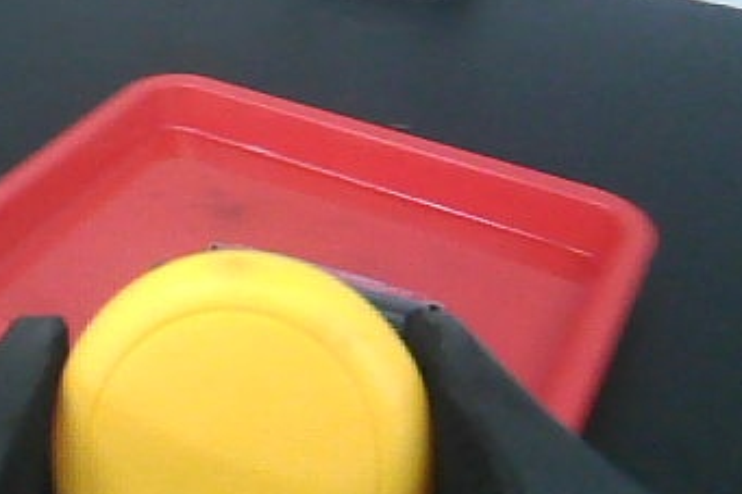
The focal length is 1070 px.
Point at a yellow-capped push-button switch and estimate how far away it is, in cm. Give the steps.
Pixel: (242, 412)
Opposite edges: (55, 455), (429, 455)
Size in pixels = 429 - 55 = 374 px
True size: about 3.7 cm
Depth = focal length * true size / size in pixels = 1070 * 3.7 / 374 = 10.6 cm
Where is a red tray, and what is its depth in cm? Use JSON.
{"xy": [183, 166], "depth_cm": 67.7}
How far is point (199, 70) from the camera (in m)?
0.787
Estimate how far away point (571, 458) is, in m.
0.087
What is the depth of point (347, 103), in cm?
74.8
